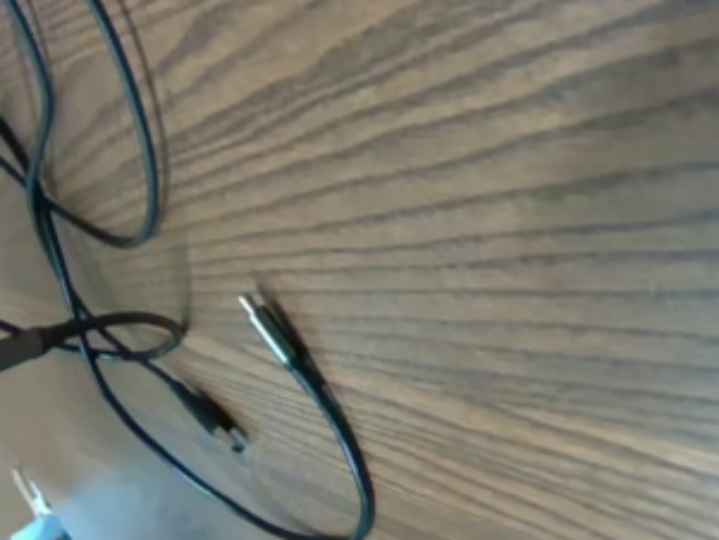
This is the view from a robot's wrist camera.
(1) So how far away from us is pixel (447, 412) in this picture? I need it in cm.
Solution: 23.1
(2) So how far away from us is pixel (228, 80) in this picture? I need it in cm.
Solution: 22.9
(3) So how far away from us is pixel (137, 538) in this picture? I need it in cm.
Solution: 68.8
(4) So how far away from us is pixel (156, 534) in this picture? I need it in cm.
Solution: 61.9
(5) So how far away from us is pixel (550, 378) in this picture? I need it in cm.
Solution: 19.0
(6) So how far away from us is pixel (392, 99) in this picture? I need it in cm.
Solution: 18.3
